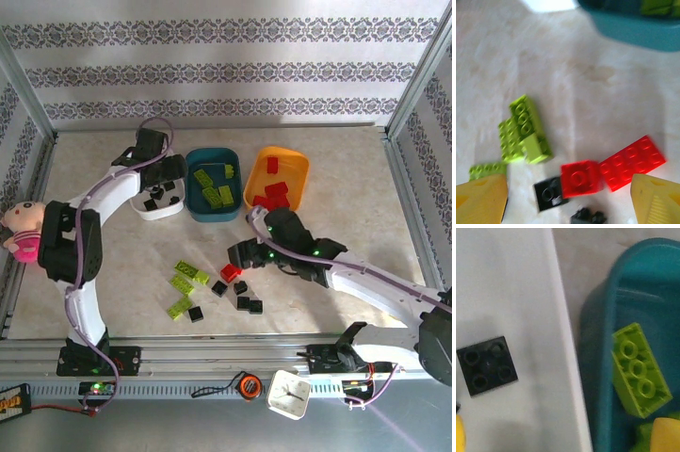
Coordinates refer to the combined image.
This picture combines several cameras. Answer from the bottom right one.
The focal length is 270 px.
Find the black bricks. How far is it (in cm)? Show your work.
Location: (486, 364)
Edge pixels: (462, 373), (510, 357)
Apparent span = √((510 − 462)² + (373 − 357)²) = 51 px
Real span ≈ 3.1 cm
Depth = focal length × real span ÷ apparent span = 270 × 3.1 ÷ 51 = 16.4 cm
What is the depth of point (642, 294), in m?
0.23
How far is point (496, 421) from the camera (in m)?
0.18
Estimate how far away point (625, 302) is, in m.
0.23
